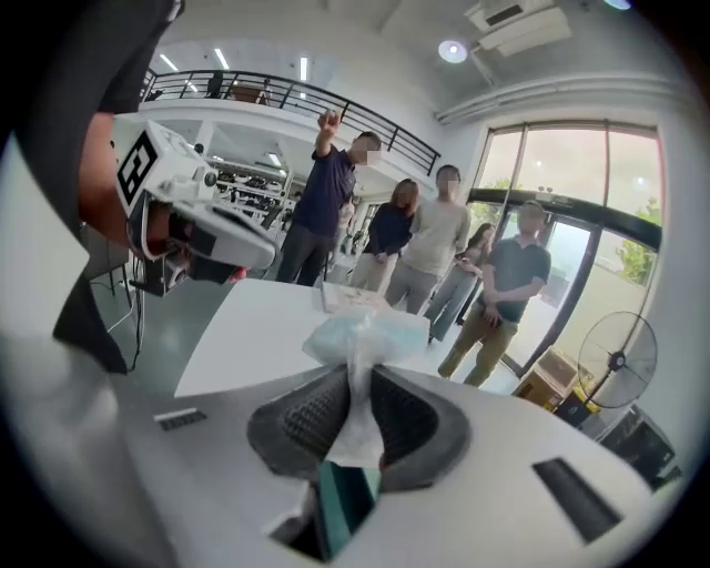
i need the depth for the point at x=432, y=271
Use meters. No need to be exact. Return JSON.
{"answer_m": 1.44}
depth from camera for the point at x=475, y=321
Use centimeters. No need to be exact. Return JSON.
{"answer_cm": 113}
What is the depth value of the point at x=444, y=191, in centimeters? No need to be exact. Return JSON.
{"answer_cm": 121}
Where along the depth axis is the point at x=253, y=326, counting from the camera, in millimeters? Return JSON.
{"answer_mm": 354}
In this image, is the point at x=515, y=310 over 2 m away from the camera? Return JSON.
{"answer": false}
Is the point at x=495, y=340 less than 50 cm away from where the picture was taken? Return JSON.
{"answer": false}
